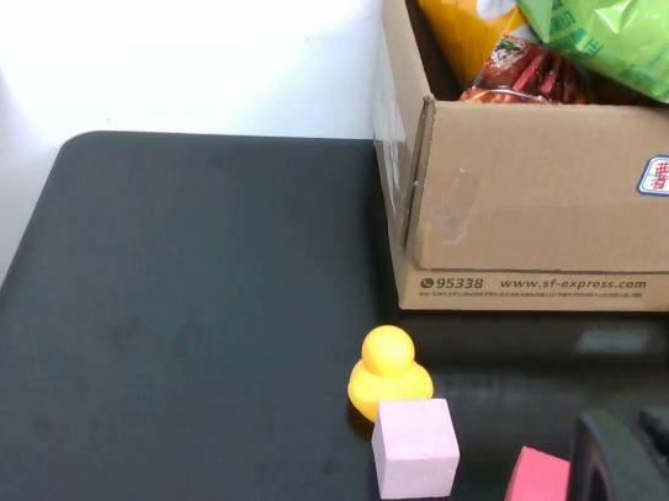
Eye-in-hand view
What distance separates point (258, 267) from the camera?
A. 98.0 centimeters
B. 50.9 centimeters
B.
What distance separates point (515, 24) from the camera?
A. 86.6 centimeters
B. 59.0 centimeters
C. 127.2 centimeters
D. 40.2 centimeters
D.
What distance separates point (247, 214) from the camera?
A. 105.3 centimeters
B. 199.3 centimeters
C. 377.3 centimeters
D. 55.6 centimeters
D.
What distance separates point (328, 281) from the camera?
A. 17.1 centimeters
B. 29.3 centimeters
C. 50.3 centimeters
C.
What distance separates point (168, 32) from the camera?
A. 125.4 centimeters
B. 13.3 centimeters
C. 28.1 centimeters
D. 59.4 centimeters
D.
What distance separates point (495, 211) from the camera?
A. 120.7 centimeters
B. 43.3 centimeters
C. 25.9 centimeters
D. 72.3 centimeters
B.
